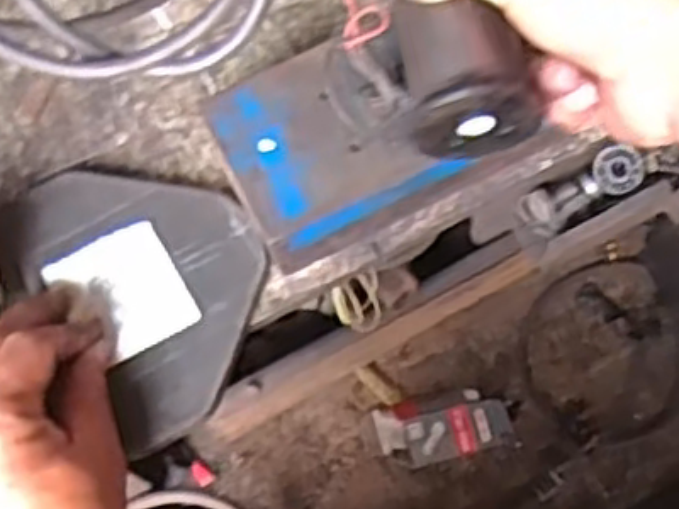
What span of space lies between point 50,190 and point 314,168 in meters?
0.137

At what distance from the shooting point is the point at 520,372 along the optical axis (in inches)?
31.27

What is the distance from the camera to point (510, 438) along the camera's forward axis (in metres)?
0.779

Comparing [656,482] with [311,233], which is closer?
[311,233]

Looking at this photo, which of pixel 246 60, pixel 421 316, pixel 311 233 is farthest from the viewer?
pixel 421 316

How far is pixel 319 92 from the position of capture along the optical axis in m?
0.496

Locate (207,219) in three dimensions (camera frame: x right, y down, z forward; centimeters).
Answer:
(-6.3, -1.6, 51.5)

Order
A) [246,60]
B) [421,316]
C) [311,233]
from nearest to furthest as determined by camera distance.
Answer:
[311,233] → [246,60] → [421,316]

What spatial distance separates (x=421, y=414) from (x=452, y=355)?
52mm

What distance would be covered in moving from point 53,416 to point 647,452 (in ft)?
1.603

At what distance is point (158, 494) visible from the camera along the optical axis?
750 mm

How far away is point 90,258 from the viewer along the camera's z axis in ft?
1.685

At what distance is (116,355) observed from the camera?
49.5 centimetres

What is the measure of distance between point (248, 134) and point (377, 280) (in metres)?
0.231

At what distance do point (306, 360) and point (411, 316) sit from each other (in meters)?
0.091

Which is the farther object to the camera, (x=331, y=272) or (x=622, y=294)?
(x=622, y=294)

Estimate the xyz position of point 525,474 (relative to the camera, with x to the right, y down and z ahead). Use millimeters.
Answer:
(140, 165, 767)

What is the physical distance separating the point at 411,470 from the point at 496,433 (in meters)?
0.070

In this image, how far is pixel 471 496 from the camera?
0.765 meters

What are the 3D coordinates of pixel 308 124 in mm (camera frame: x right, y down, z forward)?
(-14, -60, 492)

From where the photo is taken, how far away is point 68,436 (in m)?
0.442

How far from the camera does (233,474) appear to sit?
785 millimetres

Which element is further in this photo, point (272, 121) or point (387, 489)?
point (387, 489)
